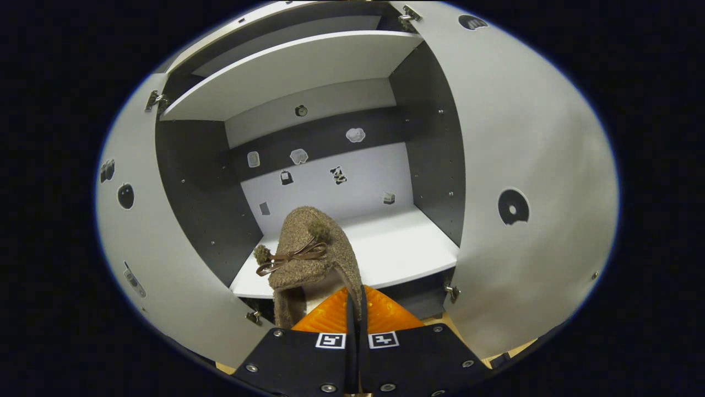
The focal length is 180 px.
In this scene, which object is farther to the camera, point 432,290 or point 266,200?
point 266,200

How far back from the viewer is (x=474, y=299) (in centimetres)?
20.2

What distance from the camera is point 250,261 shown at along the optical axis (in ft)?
1.252

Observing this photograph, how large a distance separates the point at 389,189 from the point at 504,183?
0.379 meters

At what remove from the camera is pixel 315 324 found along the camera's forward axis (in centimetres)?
8.2

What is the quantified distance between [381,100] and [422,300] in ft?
2.029

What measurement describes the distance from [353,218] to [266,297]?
0.347 metres

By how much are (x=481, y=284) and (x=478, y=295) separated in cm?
2.9

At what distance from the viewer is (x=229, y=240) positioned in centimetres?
34.5

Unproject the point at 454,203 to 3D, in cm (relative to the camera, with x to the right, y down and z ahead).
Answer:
(18.3, 0.0, 28.2)

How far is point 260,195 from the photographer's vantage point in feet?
1.540

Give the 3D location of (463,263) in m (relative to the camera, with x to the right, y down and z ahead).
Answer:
(0.188, 0.118, 0.242)

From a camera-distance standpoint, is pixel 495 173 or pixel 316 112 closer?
pixel 495 173

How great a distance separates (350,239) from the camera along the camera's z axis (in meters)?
0.422

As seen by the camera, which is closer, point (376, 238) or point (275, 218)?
point (376, 238)

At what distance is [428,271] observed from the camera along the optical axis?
263mm

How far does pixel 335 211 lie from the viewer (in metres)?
0.513
